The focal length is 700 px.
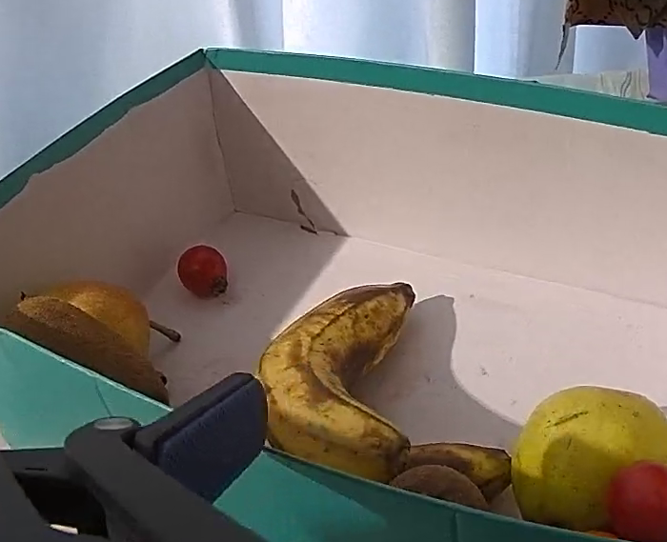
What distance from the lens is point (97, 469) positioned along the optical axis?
0.082 metres

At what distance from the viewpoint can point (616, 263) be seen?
324 millimetres

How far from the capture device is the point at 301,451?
22.0 centimetres

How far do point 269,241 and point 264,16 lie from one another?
0.675ft

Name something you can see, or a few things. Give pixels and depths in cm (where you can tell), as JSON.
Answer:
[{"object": "brown kiwi", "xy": [445, 484]}, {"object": "teal box", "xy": [335, 512], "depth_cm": 16.6}, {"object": "red tomato", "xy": [650, 503], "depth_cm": 18.0}, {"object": "pear", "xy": [102, 317]}, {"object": "small red fruit", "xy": [200, 270], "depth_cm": 37.0}, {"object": "yellow apple", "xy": [597, 451], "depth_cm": 20.5}]

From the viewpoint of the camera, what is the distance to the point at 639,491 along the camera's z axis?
0.183m

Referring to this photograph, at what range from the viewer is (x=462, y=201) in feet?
1.151

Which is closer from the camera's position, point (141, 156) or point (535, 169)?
point (535, 169)

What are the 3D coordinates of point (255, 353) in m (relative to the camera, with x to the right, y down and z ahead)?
(-0.038, 0.040, 0.341)

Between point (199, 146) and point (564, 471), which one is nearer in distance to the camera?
point (564, 471)

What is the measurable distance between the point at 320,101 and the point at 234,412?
26.7 centimetres

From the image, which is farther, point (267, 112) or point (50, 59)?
point (50, 59)

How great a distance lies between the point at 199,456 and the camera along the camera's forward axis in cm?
10.6

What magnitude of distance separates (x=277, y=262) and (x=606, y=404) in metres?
0.220

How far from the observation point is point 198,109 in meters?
0.387

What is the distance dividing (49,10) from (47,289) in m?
0.269

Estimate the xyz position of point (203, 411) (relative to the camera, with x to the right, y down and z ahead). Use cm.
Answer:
(-2.1, 2.2, 10.9)

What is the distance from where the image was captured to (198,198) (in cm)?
40.6
